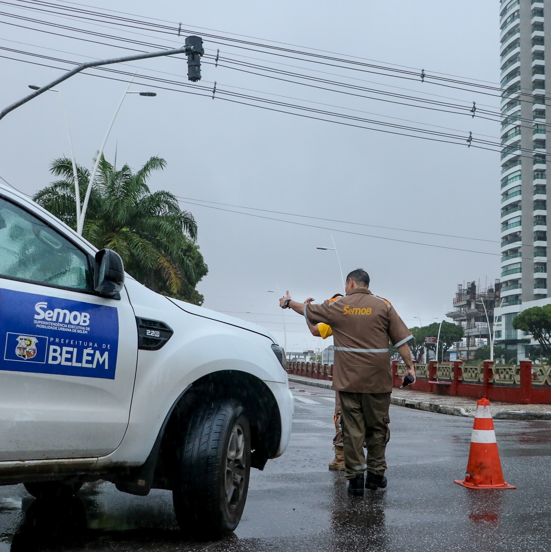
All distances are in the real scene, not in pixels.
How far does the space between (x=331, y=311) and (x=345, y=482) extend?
1.47 m

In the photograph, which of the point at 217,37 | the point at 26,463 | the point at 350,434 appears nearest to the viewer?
the point at 26,463

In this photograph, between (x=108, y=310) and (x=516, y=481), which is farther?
(x=516, y=481)

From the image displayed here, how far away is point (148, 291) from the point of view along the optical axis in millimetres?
3998

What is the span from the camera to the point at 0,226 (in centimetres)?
341

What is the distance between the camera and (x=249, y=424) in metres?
4.53

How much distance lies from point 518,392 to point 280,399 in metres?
15.4

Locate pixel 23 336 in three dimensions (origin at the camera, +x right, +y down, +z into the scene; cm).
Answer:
(-114, 27, 320)

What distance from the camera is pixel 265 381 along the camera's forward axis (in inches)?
171

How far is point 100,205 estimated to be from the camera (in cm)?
2733

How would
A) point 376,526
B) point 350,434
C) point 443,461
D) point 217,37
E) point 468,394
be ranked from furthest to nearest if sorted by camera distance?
1. point 468,394
2. point 217,37
3. point 443,461
4. point 350,434
5. point 376,526

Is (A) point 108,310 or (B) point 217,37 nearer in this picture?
(A) point 108,310

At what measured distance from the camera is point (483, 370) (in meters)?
20.1

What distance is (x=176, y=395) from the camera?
3.85m

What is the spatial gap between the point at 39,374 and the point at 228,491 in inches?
53.2

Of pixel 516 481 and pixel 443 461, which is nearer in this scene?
pixel 516 481

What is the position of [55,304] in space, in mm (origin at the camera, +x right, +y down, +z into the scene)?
(-1054, 137, 3385)

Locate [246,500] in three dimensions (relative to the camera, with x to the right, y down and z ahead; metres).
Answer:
(-0.21, 1.63, 5.11)

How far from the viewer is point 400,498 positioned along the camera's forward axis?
5.30m

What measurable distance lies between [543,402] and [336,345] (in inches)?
551

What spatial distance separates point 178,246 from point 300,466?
73.4 feet

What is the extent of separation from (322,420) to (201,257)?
4091cm

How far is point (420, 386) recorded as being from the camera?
2627 cm
